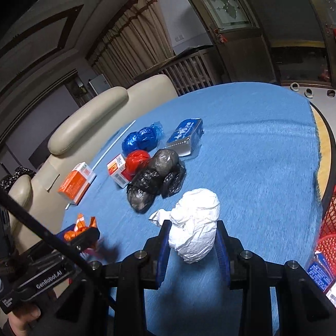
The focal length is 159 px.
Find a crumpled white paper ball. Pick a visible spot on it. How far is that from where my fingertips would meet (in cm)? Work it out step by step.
Where the fingertips would meet: at (192, 225), depth ≈ 12.9 cm
Crumpled white paper ball: at (196, 225), depth ≈ 10.4 cm
Ahead = object depth − fingertip depth = 10.4 − 12.9 = -2.5 cm
Right of the fingertips ≈ 0.3 cm
Down from the fingertips ≈ -0.8 cm
Straight-line distance = √(ahead² + right² + down²) = √((-2.5)² + 0.3² + (-0.8)²) = 2.6 cm
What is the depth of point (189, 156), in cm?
31.1
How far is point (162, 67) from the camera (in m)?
1.91
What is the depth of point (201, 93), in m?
0.63
